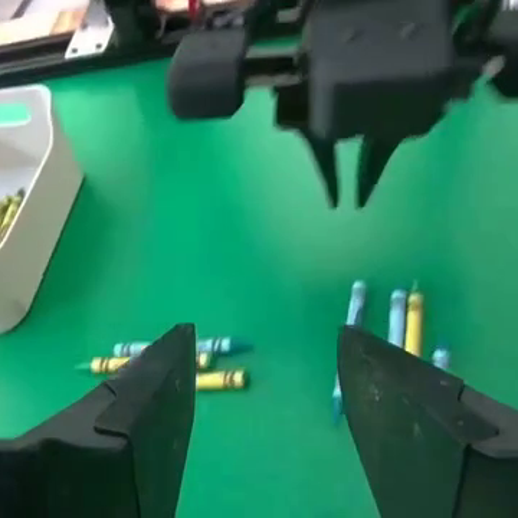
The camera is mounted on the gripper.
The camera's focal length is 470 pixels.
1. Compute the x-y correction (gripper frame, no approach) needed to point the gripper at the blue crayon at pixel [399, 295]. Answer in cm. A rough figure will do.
It's 10cm to the right and 6cm down in the gripper's frame.
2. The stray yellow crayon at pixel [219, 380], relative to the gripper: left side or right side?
That's left.
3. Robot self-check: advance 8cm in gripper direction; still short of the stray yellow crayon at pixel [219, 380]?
yes
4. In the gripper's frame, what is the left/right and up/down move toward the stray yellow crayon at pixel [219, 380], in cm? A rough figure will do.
It's 1cm to the left and 11cm down.
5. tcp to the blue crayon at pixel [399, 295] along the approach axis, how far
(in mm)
About 169mm.
